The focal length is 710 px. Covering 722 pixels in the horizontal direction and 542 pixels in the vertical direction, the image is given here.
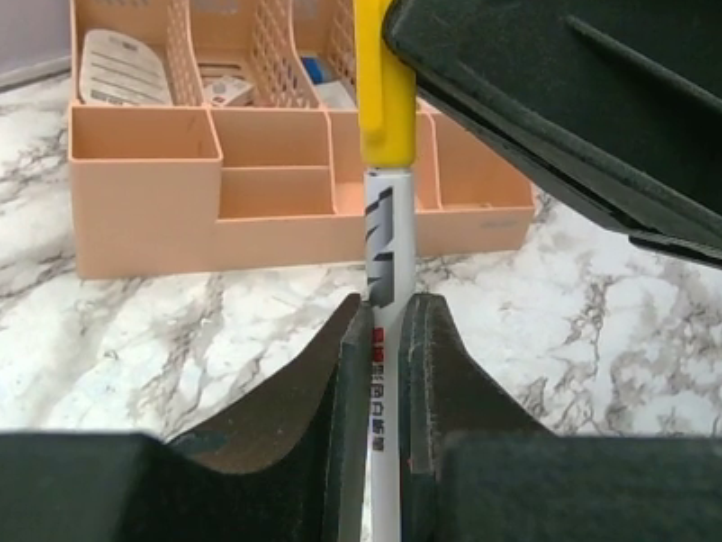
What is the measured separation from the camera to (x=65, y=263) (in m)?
0.463

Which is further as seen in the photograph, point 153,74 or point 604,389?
point 153,74

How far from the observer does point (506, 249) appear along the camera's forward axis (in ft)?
1.826

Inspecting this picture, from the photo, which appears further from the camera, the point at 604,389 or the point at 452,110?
the point at 604,389

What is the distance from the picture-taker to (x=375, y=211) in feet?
0.455

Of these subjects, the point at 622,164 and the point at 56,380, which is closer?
the point at 622,164

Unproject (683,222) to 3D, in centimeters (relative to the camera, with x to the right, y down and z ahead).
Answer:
(6.4, -1.0, 13.4)

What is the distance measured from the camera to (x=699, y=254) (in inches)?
6.26

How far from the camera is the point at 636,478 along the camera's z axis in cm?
3.2

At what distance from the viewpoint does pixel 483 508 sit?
3.2 centimetres

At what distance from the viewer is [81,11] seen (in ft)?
2.122

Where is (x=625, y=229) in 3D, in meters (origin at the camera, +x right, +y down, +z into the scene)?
(0.065, -0.010, 0.167)

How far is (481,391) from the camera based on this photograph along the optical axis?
0.092 meters

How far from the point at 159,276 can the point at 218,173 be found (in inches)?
3.31

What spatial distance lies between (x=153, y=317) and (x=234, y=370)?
63 millimetres

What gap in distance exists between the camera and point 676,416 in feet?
1.468

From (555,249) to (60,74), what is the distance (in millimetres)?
465

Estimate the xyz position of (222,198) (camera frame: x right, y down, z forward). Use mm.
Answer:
(-91, -48, 477)

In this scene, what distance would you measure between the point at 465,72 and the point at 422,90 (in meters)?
0.016

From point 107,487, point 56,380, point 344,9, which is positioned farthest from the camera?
point 344,9

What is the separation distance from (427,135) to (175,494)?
499mm

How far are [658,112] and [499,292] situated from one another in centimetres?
38.4

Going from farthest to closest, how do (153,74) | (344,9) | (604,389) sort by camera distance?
1. (344,9)
2. (153,74)
3. (604,389)
